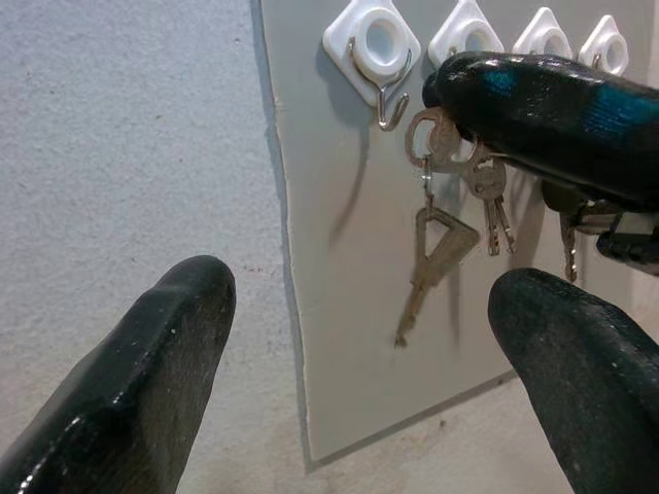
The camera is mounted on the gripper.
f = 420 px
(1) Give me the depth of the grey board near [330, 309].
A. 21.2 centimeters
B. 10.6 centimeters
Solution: A. 21.2 centimeters
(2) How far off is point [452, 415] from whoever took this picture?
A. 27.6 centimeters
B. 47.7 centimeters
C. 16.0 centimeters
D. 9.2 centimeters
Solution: A. 27.6 centimeters
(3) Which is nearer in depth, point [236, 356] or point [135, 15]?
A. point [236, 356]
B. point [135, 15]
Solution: B. point [135, 15]
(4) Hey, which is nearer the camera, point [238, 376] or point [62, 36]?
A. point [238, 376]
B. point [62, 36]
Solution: B. point [62, 36]
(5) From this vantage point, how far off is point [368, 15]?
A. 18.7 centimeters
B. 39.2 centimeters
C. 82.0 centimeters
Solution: A. 18.7 centimeters
